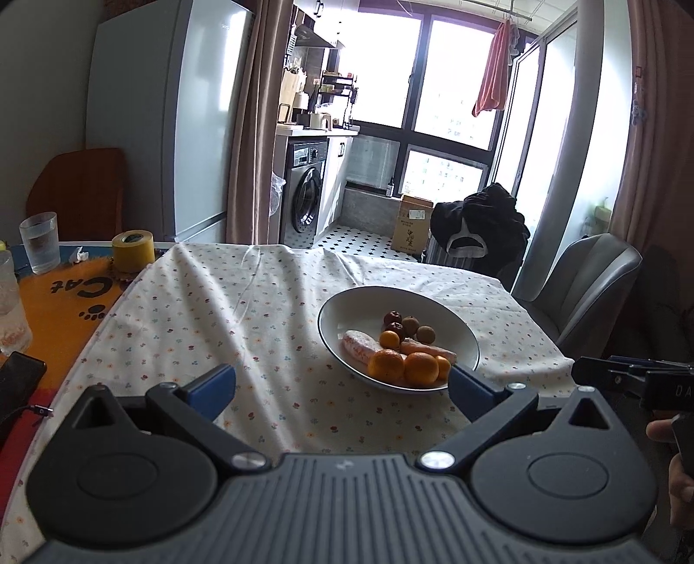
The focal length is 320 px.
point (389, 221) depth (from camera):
284cm.
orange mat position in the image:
(65, 304)
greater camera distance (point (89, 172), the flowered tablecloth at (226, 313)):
Point (89, 172).
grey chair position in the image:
(581, 286)
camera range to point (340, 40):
199cm.
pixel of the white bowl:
(438, 323)
